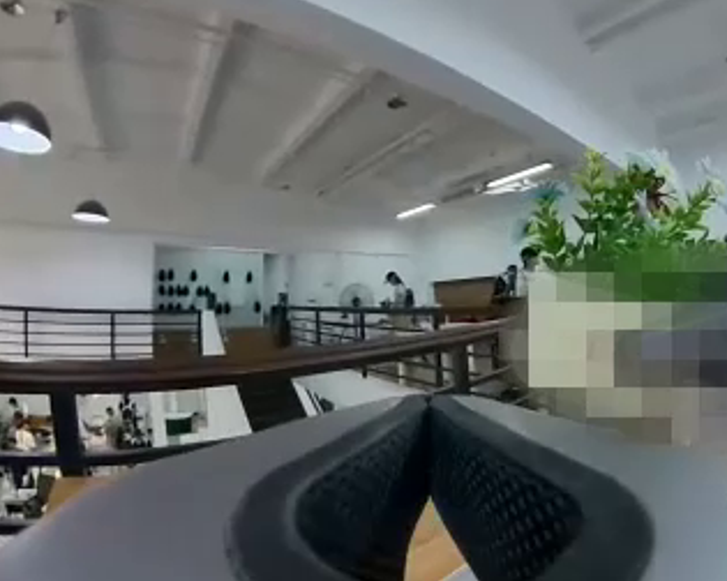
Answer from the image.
I'm trying to figure out if the surface at (469, 192) or the surface at (264, 291) is closer to the camera. Which?
The surface at (469, 192)
closer one? the surface at (225, 280) / the surface at (478, 167)
The surface at (478, 167)
Determine whether the surface at (268, 111) is positioned farther from the camera than the surface at (552, 100). (yes/no)
Yes
